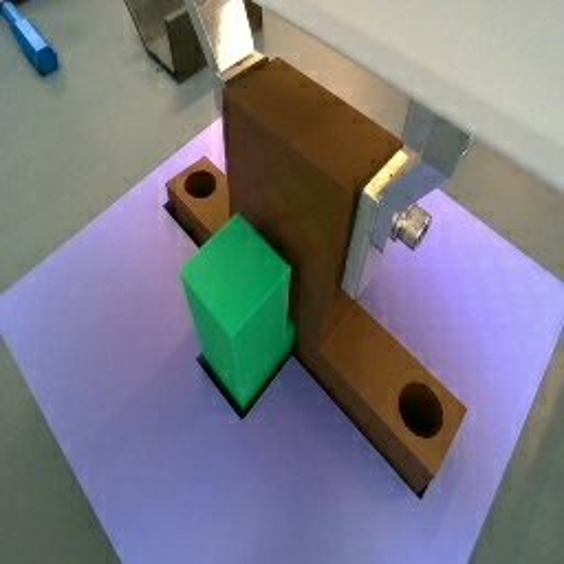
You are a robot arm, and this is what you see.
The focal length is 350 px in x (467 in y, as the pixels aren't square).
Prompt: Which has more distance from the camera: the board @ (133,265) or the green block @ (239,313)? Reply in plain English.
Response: Of the pair the green block @ (239,313) and the board @ (133,265), the one farther out is the board.

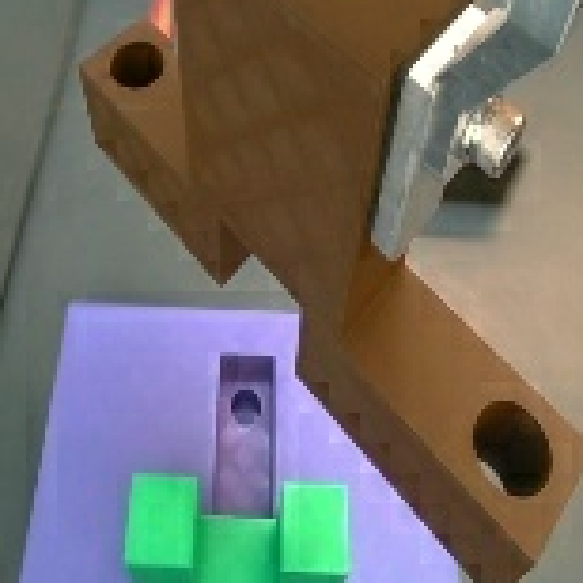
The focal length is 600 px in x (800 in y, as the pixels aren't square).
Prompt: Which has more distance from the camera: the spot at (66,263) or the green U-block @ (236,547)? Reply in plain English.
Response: Of the pair the green U-block @ (236,547) and the spot at (66,263), the one farther out is the spot at (66,263).

